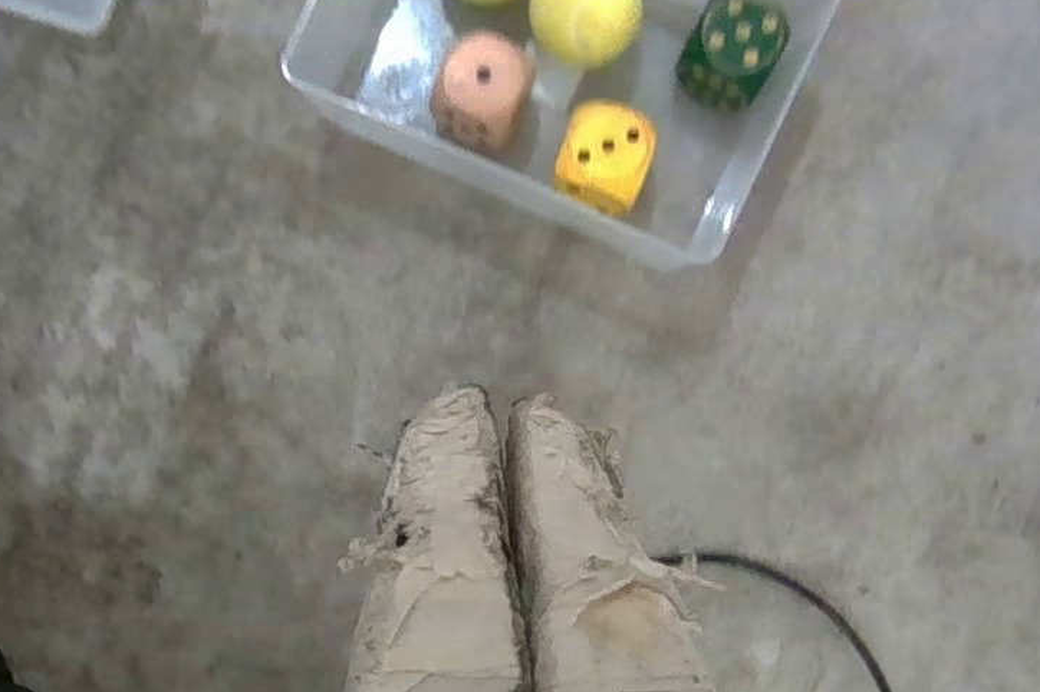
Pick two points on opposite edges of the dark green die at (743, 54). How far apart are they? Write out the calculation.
Physical span ≈ 5.0 cm
Edges: (694, 30), (772, 69)
Span in pixels = √((772 - 694)² + (69 - 30)²) = 87 px
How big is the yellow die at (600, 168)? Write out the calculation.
Physical span ≈ 5.7 cm
Edges: (588, 204), (623, 105)
Span in pixels = √((623 - 588)² + (204 - 105)²) = 105 px
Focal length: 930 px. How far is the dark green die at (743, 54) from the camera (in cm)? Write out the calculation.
Distance = focal length · physical span / span in pixels = 930 · 5.0 / 87 = 53.4 cm
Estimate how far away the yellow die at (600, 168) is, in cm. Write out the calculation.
Distance = focal length · physical span / span in pixels = 930 · 5.7 / 105 = 50.5 cm
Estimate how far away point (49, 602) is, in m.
0.597
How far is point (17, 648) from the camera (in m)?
0.598
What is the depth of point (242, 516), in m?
0.588
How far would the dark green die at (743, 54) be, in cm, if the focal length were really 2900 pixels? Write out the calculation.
Distance = focal length · physical span / span in pixels = 2900 · 5.0 / 87 = 166.7 cm
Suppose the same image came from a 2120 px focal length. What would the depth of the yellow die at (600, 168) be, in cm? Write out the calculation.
Distance = focal length · physical span / span in pixels = 2120 · 5.7 / 105 = 115.1 cm
